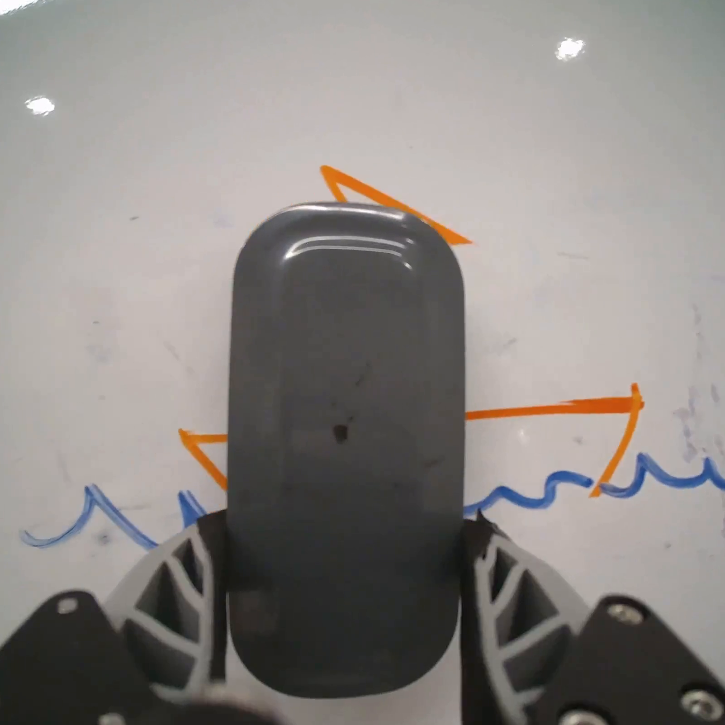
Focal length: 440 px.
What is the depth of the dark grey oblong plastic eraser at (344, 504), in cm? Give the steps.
True size ≈ 12.8 cm
Endpoints: (340, 696), (351, 203)
Size in the image = √((351 - 340)² + (696 - 203)²) = 493 px
Depth = focal length · true size / size in the image = 440 · 12.8 / 493 = 11.4 cm
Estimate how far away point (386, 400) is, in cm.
10.9
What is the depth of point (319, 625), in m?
0.106
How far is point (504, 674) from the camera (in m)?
0.065
